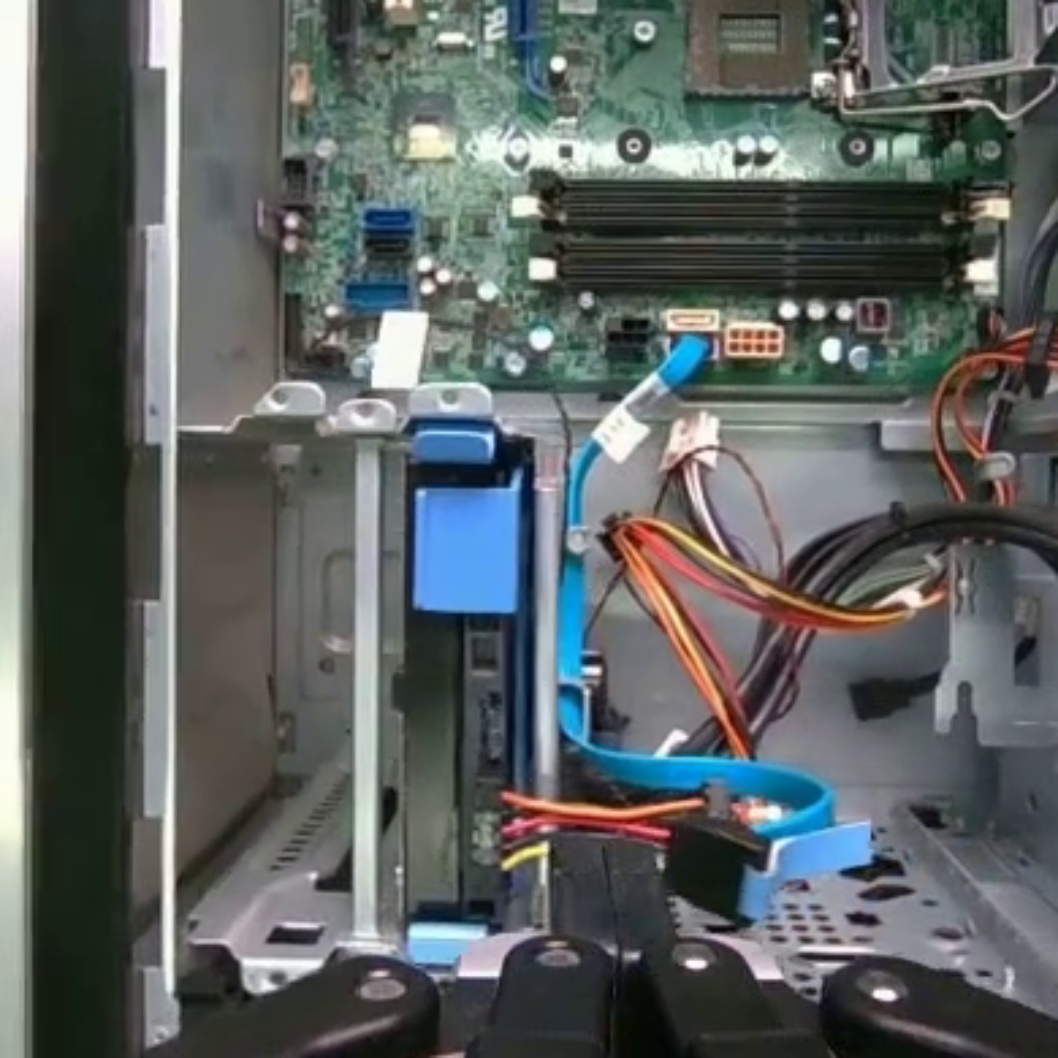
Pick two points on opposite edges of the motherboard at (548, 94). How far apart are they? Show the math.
Real span ≈ 23.5 cm
Edges: (287, 92), (987, 98)
Span in pixels = √((987 - 287)² + (98 - 92)²) = 700 px
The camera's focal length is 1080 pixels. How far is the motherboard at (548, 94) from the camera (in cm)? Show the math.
Distance from the camera = focal length · real span / span in pixels = 1080 · 23.5 / 700 = 36.3 cm
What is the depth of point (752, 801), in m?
0.251
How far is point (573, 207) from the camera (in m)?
0.362
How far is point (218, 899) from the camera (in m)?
0.255
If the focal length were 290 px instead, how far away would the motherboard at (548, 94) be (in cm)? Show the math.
Distance from the camera = focal length · real span / span in pixels = 290 · 23.5 / 700 = 9.7 cm
